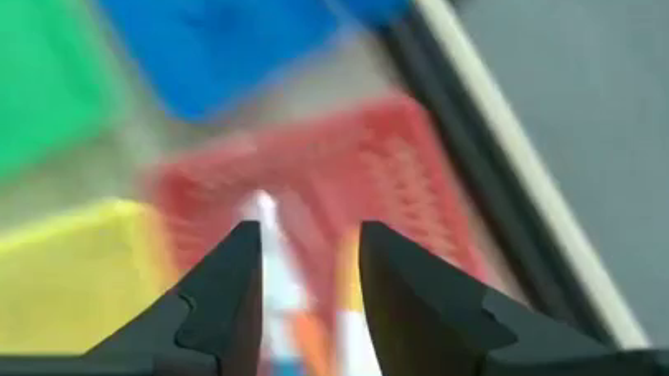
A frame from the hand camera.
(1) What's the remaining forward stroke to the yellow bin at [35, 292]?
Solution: 104 millimeters
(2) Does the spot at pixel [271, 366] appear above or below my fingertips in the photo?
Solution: below
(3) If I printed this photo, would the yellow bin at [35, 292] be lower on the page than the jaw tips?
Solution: yes
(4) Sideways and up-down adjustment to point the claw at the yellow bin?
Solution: left: 110 millimeters, down: 88 millimeters
